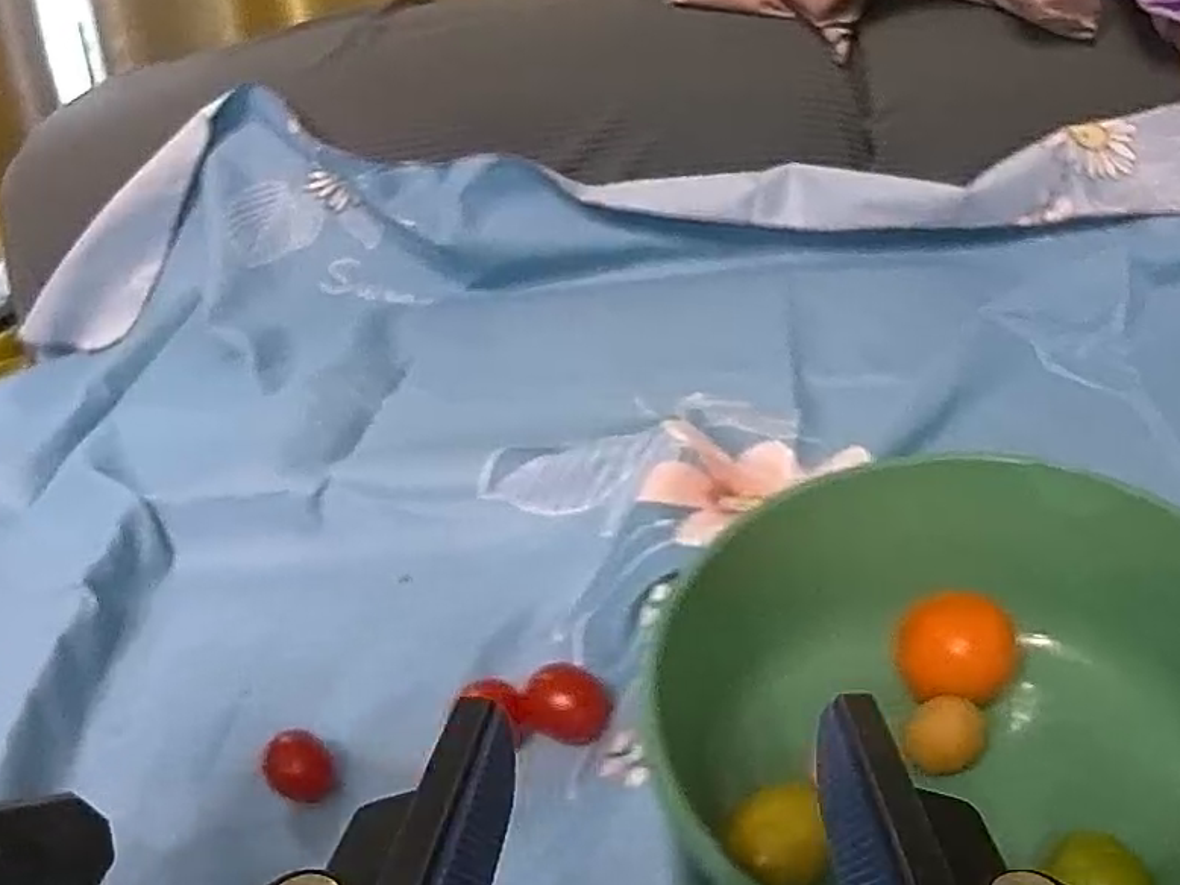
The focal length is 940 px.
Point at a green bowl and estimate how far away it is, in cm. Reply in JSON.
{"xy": [1162, 714], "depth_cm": 29.7}
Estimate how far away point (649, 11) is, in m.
0.668
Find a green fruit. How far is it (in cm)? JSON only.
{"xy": [1095, 866], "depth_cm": 23.6}
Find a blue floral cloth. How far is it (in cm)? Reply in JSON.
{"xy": [354, 440], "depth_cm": 48.8}
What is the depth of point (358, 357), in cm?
55.7
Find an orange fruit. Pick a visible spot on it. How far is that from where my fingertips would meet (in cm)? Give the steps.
Where the fingertips would meet: pixel (680, 736), depth: about 12.9 cm
Orange fruit: pixel (960, 645), depth: about 31.4 cm
Ahead = object depth - fingertip depth = 31.4 - 12.9 = 18.5 cm
Right of the fingertips: about 10.0 cm
Down from the fingertips: about 2.2 cm
Straight-line distance = sqrt(ahead^2 + right^2 + down^2) = sqrt(18.5^2 + 10.0^2 + 2.2^2) = 21.1 cm
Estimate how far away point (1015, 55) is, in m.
0.626
